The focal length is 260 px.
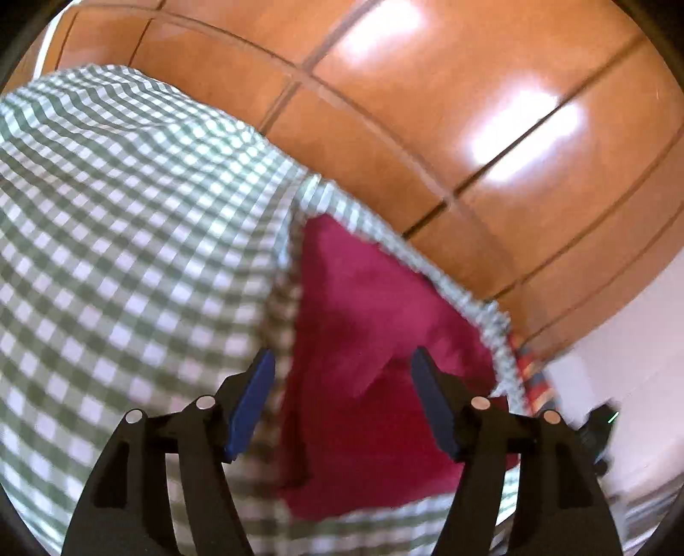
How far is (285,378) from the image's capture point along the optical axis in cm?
18.9

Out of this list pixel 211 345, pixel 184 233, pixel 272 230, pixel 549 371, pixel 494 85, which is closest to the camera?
pixel 211 345

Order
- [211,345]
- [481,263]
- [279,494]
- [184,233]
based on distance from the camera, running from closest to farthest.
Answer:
1. [279,494]
2. [211,345]
3. [184,233]
4. [481,263]

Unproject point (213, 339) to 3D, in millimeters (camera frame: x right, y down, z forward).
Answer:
(-91, 38, 170)

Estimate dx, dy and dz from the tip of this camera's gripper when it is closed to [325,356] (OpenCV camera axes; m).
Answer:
(-0.012, 0.023, 0.081)

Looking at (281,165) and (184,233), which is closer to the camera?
(184,233)

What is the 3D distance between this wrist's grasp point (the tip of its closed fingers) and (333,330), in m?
0.102

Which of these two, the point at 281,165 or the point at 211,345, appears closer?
the point at 211,345

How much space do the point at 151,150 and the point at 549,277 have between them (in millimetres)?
1007

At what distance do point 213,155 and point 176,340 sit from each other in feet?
0.793

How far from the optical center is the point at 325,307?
246 millimetres

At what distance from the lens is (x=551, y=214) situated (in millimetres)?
504

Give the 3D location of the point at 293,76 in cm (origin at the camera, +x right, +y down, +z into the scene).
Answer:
(-8.5, -37.8, 35.9)

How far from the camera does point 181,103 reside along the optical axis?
0.904 feet

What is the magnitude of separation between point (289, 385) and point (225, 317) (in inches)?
2.81

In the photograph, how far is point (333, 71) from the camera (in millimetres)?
353

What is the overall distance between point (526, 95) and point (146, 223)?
63.9 cm

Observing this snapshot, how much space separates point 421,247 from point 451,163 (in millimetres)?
226

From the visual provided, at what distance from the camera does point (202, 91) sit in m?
0.359

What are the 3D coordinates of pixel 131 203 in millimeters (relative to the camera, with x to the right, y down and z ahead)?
(-186, -73, 171)

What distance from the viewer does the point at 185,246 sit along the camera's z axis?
194mm

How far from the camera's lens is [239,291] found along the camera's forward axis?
0.208m

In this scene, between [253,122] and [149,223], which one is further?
[253,122]

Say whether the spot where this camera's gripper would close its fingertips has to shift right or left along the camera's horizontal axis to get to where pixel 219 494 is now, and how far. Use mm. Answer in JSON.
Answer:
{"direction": "left", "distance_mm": 28}

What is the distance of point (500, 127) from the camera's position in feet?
1.271

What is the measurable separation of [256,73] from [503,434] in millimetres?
561

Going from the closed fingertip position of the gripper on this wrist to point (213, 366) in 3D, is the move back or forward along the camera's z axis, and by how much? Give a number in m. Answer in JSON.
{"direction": "forward", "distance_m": 0.028}
